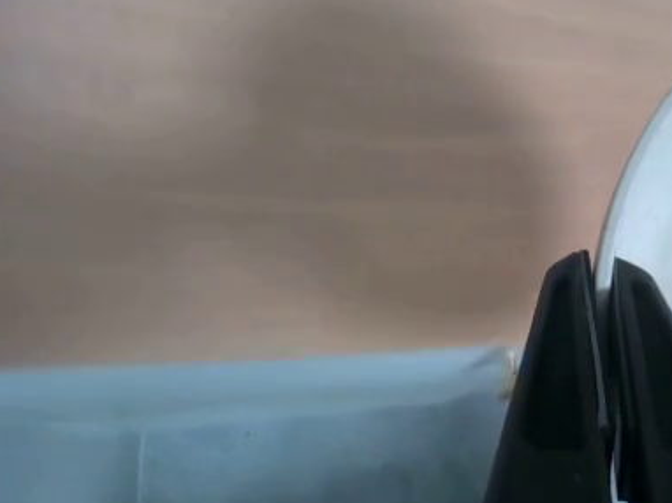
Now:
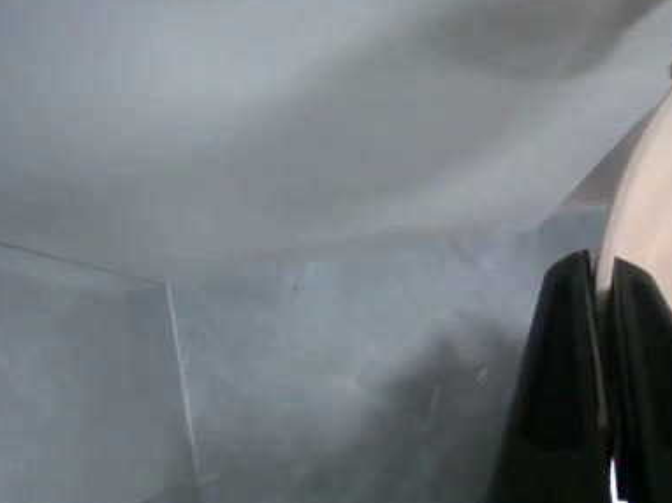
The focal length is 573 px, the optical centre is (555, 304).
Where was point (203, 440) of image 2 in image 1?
out of view
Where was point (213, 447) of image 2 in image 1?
out of view
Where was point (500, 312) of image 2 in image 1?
[411, 457]
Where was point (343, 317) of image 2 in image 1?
[282, 455]
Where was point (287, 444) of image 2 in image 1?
out of view
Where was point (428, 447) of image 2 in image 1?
out of view
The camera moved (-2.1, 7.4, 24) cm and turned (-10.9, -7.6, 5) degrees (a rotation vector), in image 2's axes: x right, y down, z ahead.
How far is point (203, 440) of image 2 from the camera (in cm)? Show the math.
Match in image 1: out of view, so can't triangulate
Depth ≈ 65.6 cm
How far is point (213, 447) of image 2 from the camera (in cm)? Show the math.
Match in image 1: out of view, so can't triangulate
Depth ≈ 66.0 cm
